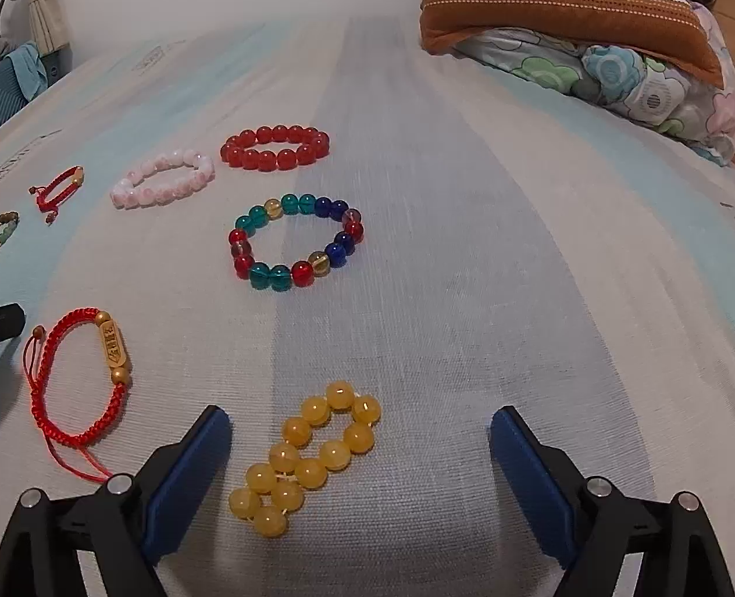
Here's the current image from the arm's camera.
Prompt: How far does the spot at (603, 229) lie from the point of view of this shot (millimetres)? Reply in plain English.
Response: The distance between the camera and the spot at (603, 229) comes out to 202 mm.

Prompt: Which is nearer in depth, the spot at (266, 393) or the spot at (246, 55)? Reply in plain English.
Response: Of the spot at (246, 55) and the spot at (266, 393), the one nearer the lens is the spot at (266, 393).

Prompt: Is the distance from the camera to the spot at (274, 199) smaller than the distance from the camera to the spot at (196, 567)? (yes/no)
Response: no

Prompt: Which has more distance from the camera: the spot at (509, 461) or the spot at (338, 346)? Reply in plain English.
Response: Between the spot at (338, 346) and the spot at (509, 461), the object deeper in the scene is the spot at (338, 346).

